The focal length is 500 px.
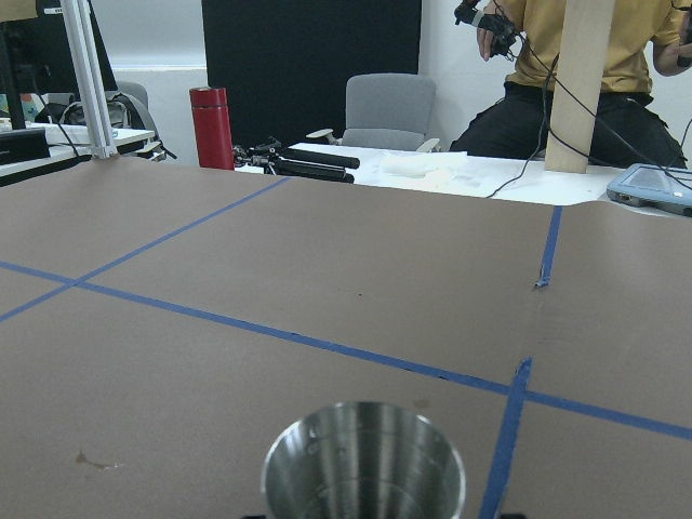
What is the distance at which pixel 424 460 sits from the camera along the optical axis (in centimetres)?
13.5

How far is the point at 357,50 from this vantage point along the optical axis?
2442mm

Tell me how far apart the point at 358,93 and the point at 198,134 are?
5.155ft

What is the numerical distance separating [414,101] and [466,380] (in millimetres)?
2099

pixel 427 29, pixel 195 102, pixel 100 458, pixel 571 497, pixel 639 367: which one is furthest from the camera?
pixel 427 29

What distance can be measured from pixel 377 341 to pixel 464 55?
2.285 metres

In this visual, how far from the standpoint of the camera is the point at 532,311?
0.411m

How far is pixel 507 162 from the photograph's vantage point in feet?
4.196

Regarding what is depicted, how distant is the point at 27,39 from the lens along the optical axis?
5.011 ft

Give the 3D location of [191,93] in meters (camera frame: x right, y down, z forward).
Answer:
(-0.270, -0.295, 0.878)

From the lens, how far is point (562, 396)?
31.7cm

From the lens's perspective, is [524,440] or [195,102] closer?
[524,440]

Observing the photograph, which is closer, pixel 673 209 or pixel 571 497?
pixel 571 497

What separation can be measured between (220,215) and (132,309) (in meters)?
0.238

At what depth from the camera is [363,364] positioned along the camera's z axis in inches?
13.84

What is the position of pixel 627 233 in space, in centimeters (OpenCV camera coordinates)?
(31.3, -3.3, 56.0)

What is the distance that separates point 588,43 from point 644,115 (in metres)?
0.418

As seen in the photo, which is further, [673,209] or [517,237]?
[673,209]

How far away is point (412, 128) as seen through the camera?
2308mm

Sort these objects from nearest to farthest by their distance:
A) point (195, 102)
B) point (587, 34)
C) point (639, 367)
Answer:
point (639, 367)
point (195, 102)
point (587, 34)

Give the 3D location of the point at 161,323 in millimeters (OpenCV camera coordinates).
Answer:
(-149, 50, 406)

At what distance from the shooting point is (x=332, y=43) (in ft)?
8.113

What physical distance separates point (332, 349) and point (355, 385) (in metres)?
0.045
